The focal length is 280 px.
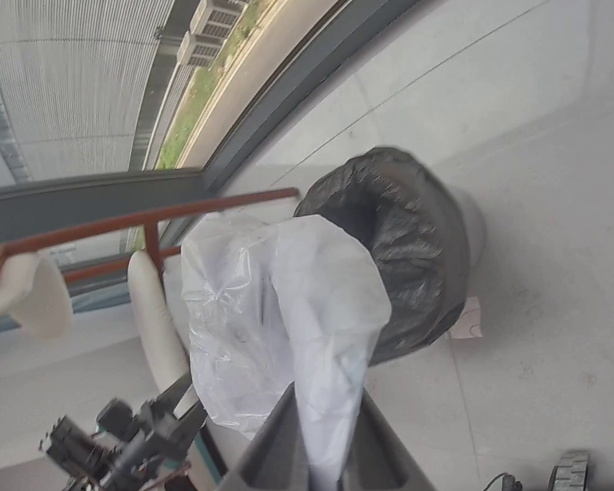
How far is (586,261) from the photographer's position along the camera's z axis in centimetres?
29.9

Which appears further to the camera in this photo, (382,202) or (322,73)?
(322,73)

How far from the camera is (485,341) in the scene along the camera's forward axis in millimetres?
445

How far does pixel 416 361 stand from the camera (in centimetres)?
57.2

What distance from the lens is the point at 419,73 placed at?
0.438 m

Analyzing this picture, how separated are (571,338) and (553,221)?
7.67 inches

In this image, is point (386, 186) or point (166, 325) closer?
point (386, 186)

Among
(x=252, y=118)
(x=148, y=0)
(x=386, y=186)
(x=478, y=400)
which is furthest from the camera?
(x=252, y=118)

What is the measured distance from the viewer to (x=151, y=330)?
0.455m

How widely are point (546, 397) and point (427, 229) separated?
43.7 cm

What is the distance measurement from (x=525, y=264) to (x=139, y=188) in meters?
1.150

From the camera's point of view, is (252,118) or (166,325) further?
(252,118)

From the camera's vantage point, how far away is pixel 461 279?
10.68 inches

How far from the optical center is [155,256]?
0.551 meters

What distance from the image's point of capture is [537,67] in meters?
0.291

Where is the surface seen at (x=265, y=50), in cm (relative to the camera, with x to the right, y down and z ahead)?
(-10.5, -45.7, 58.0)

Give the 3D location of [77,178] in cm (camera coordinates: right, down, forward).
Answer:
(-79.5, -22.0, 80.6)

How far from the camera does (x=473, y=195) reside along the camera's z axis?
421 millimetres

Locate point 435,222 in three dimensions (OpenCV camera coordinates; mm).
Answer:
(121, -22, 251)

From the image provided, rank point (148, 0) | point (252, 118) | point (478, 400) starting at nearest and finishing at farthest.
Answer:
point (148, 0) → point (478, 400) → point (252, 118)

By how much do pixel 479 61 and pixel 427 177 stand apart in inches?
10.94

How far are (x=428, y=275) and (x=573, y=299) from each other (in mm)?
299

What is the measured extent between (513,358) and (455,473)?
38.5 cm
